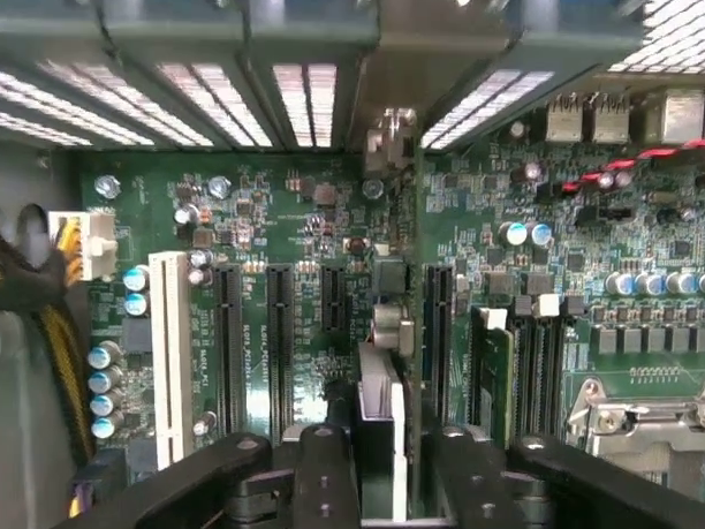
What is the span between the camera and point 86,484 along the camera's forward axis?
0.525 ft

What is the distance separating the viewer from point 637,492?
8.2 cm

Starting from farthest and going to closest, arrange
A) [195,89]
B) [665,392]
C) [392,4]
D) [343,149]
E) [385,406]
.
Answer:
1. [665,392]
2. [343,149]
3. [385,406]
4. [195,89]
5. [392,4]

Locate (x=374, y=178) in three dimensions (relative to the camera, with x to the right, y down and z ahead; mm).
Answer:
(8, -32, 168)

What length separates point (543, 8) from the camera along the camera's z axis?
0.220 ft

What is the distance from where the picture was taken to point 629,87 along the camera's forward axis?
0.152 meters

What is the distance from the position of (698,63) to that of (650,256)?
7.8cm

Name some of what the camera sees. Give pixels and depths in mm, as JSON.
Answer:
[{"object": "green board", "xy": [288, 214], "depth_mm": 175}, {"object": "gpu", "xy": [380, 416], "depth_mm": 119}]

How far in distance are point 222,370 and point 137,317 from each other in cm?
3.8

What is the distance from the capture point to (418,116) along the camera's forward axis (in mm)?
120

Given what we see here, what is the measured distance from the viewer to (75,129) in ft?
0.432

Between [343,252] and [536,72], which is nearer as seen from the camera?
[536,72]

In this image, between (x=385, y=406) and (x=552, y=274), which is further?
(x=552, y=274)

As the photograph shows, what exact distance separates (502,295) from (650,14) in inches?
4.16

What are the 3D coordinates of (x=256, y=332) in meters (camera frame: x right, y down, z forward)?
(-0.038, 0.027, 0.178)

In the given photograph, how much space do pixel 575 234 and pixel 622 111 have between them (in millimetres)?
48

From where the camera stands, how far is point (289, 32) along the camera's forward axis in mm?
68

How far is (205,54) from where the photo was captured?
0.075 meters
